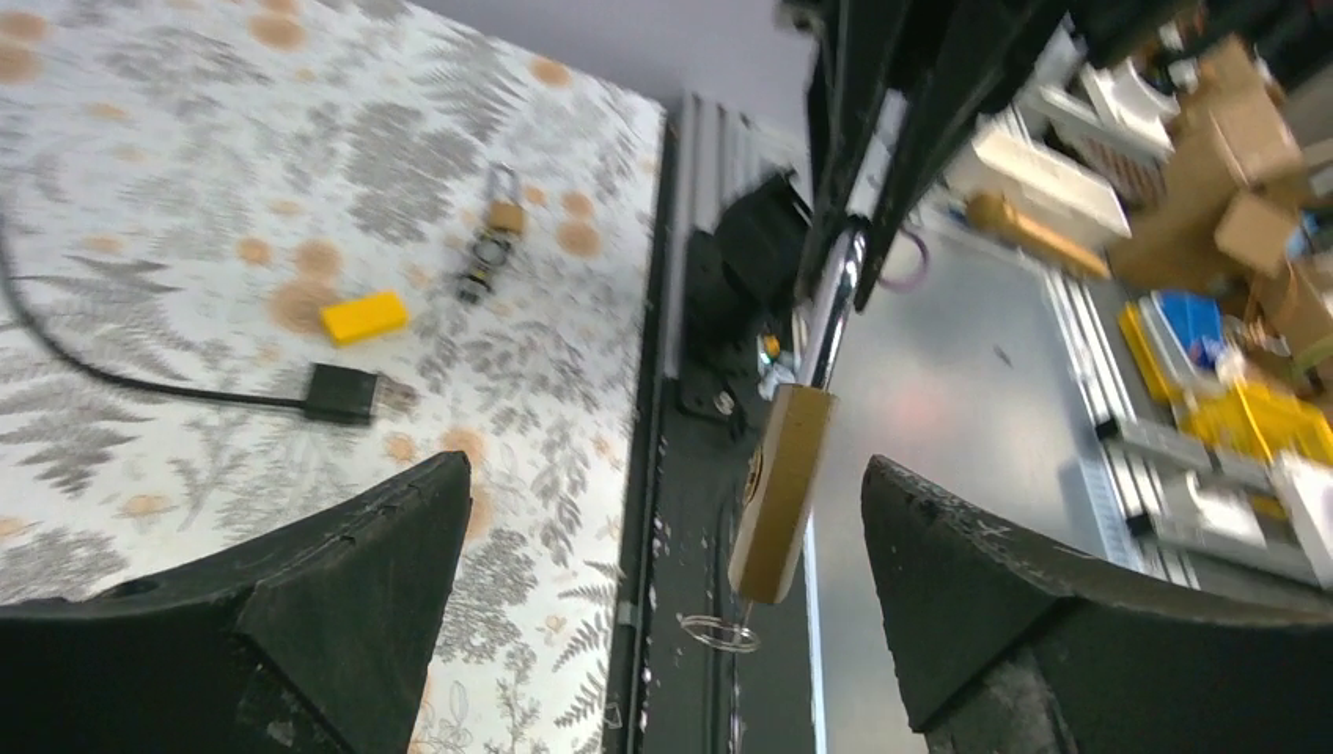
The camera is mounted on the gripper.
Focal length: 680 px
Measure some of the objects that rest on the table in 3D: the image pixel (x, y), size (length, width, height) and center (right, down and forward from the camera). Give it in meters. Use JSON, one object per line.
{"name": "small combination padlock", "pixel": [503, 222], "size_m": [0.146, 0.037, 0.021], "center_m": [-0.132, -0.121, 0.538]}

